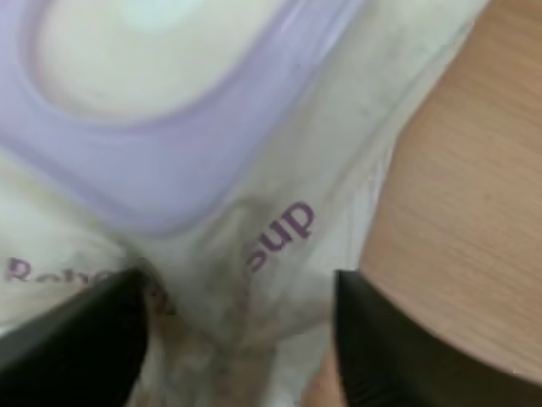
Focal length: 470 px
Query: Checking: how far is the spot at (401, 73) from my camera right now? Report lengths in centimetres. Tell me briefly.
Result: It's about 14.3 cm away.
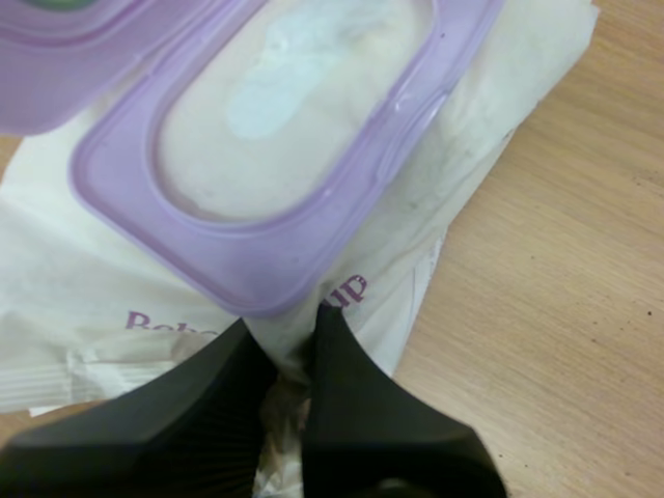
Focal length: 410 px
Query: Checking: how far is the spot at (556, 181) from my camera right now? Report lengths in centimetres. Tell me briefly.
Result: It's about 14.6 cm away.
